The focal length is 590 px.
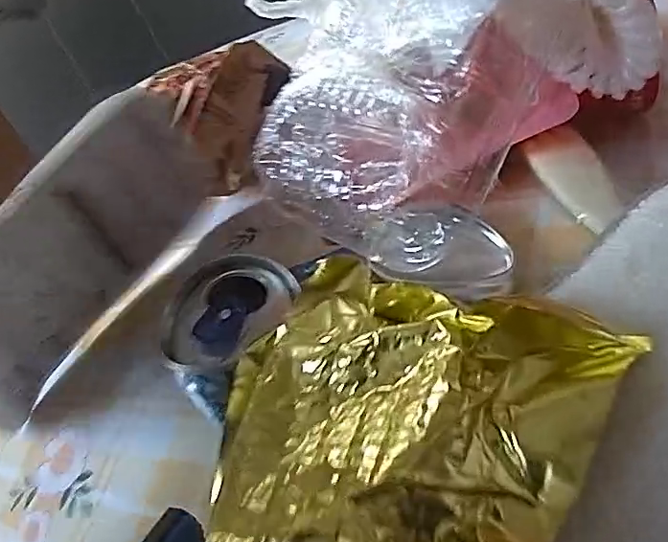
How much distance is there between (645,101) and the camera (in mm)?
234

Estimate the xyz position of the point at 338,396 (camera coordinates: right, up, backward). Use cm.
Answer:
(0.1, -3.3, -15.3)

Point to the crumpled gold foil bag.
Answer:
[387, 466]

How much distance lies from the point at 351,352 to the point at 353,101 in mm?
93

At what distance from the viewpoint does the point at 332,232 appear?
22.0cm

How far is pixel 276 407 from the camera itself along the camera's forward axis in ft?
0.538

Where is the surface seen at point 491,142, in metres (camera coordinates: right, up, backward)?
(0.054, 0.047, -0.203)

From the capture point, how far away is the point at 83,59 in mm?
1579

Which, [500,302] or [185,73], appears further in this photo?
[185,73]

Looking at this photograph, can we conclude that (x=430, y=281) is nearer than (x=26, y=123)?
Yes

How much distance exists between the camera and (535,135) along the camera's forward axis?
0.222 meters

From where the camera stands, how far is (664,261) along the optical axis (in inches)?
5.59

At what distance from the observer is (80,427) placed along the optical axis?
0.863ft

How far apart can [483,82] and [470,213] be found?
2.02 inches

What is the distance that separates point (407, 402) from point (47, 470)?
0.207m

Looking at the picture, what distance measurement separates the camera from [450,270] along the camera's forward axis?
0.659 ft

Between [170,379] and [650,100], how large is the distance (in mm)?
251

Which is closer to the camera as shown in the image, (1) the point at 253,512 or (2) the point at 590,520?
(2) the point at 590,520
